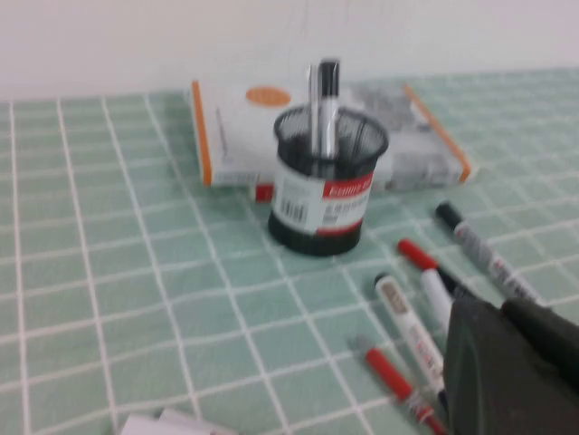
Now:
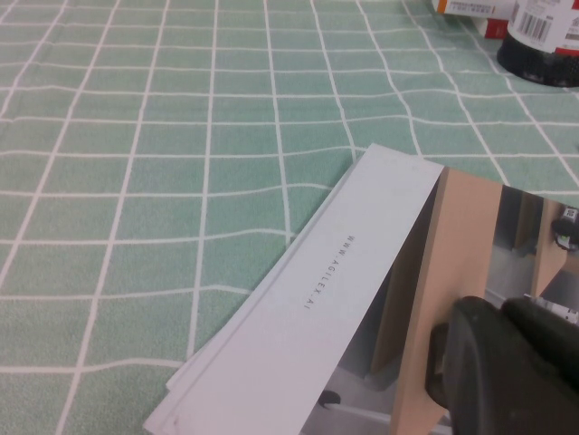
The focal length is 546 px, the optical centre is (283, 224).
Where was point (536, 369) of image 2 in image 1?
on the gripper
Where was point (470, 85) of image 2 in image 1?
[243, 274]
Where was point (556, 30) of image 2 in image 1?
[313, 214]
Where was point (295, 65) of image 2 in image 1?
[48, 281]
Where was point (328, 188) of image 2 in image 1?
out of view
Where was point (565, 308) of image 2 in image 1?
out of view
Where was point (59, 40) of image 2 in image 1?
out of view
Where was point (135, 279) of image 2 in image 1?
out of view
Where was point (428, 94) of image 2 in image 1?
[200, 297]
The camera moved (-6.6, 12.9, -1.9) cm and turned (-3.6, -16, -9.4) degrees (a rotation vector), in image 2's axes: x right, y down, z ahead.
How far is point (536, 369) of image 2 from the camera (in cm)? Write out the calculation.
Match in image 1: it moves with the camera, so can't triangulate
Depth by eye ≈ 8.2 cm
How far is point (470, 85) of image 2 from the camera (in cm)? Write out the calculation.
Match in image 1: (243, 274)
Lens distortion: small
Corrected for the turn = (243, 274) rotated by (3.6, 16, 9.4) degrees = (391, 245)
Parallax in y = 245 − 85 = 160 px
Pixels from centre = 245 − 224 = 21 px
Depth = (focal length × move down − pixels from centre × move ahead) ÷ parallax = (546 × 12.9 − 21 × (-1.9)) ÷ 160 = (7043.4 − (-39.9)) ÷ 160 = 7083.3 ÷ 160 = 44.3 cm
